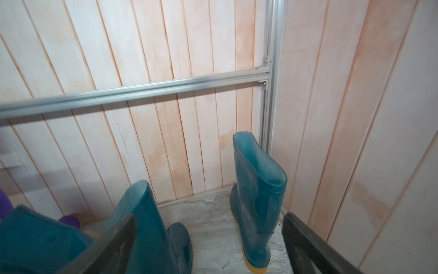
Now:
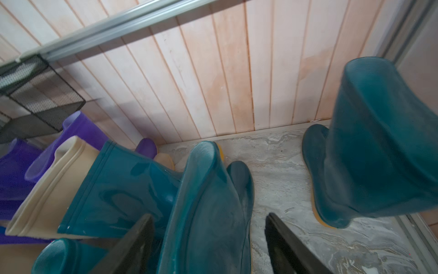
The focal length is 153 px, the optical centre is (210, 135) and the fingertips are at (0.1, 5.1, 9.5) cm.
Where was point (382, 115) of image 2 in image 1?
[253, 163]
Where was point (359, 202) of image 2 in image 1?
[258, 224]
